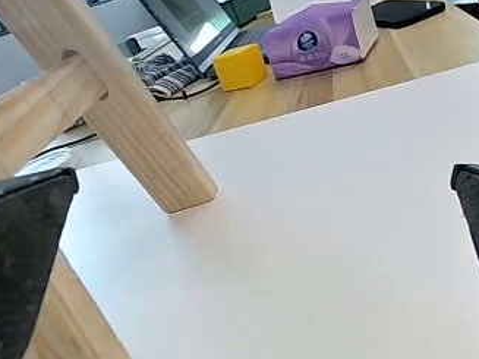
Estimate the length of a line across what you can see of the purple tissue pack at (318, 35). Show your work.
Actual span ≈ 8.1 cm
Edges: (312, 6), (326, 69)
Span in pixels = √((326 - 312)² + (69 - 6)²) = 65 px
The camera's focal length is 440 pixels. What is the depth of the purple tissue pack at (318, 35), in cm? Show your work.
Distance = focal length · actual span / span in pixels = 440 · 8.1 / 65 = 54.8 cm
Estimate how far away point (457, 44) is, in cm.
51.4
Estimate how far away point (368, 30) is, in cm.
58.6
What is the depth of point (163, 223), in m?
0.30
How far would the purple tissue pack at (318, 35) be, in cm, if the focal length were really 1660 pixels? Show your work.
Distance = focal length · actual span / span in pixels = 1660 · 8.1 / 65 = 206.9 cm
